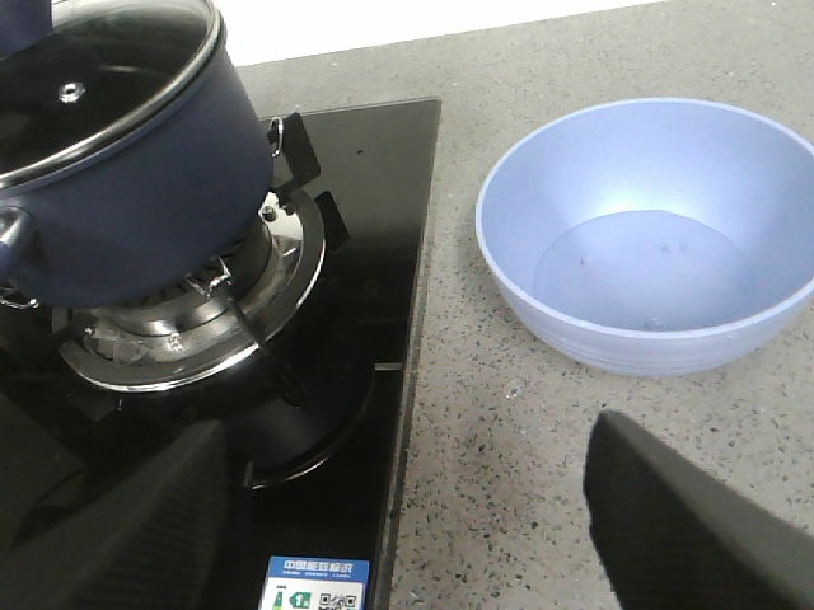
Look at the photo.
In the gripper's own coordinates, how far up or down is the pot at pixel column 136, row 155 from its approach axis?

Up 0.032 m.

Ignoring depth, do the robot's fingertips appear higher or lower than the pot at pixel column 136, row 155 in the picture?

Lower.

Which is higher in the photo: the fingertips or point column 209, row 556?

The fingertips.

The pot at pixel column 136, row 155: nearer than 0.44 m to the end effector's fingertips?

Yep.

